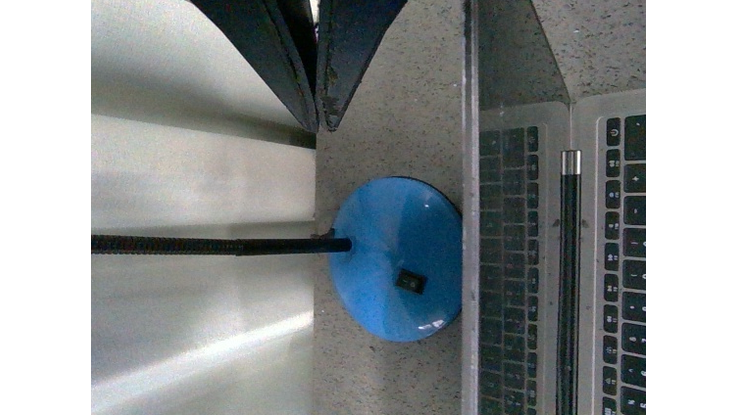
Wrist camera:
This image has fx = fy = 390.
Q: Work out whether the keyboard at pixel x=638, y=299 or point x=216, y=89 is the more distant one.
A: point x=216, y=89
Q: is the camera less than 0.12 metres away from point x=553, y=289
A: no
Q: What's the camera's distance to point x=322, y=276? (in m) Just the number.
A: 0.397
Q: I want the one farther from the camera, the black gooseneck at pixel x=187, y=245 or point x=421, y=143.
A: point x=421, y=143
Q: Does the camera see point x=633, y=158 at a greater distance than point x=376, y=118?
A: no
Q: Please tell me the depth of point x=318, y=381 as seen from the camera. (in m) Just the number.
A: 0.404
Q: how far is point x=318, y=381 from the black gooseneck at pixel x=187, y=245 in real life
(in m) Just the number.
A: 0.247
